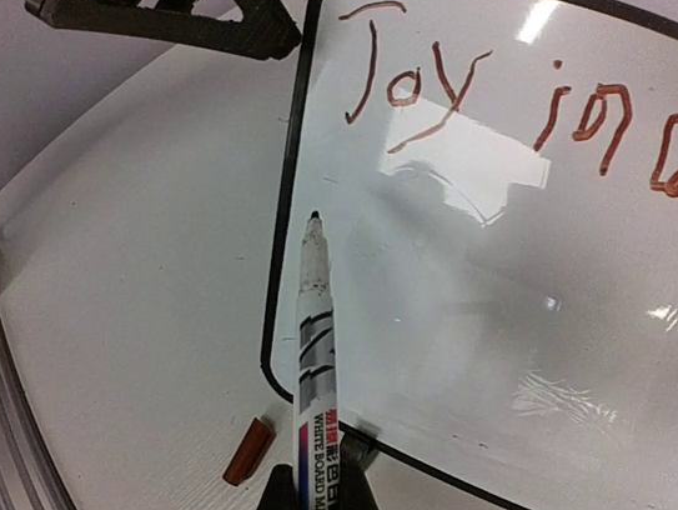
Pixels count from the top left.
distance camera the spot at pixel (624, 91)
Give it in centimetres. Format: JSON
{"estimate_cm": 11.0}

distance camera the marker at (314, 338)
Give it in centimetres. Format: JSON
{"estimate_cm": 10.4}

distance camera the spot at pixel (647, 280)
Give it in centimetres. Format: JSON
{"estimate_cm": 11.8}

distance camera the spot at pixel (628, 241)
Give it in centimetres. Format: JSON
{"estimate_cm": 12.0}

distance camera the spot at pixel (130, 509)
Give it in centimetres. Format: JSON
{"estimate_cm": 22.2}

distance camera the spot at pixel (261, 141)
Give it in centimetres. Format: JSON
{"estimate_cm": 36.4}

